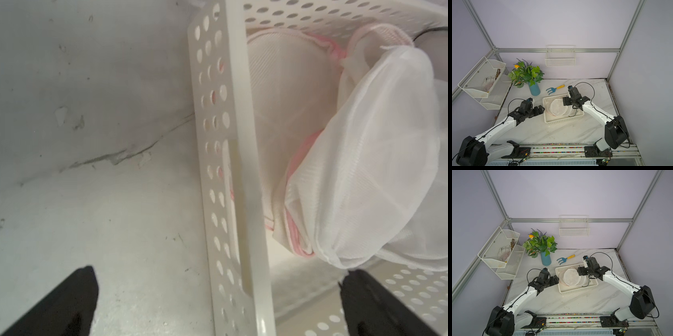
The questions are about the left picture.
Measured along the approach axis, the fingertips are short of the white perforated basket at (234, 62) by 68 mm.
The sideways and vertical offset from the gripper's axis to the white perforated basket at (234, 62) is 5 mm right and 58 mm up.
